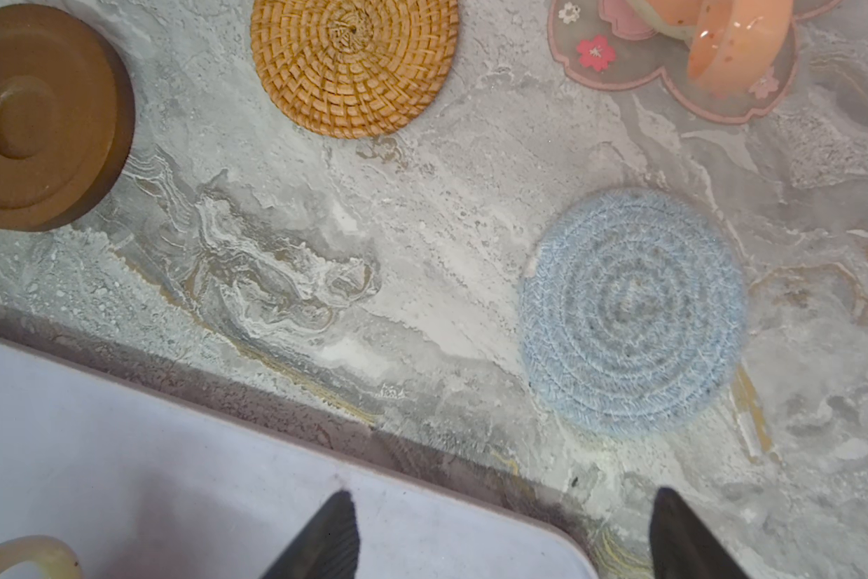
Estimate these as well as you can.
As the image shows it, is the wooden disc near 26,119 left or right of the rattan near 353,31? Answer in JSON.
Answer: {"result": "left"}
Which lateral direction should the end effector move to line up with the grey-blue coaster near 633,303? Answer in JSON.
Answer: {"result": "right"}
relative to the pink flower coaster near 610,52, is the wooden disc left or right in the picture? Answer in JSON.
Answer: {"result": "left"}
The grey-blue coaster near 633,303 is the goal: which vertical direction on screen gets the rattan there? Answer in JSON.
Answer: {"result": "down"}
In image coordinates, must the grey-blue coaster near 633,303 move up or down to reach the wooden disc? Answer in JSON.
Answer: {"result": "up"}
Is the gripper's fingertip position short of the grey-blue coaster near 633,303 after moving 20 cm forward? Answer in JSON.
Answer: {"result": false}
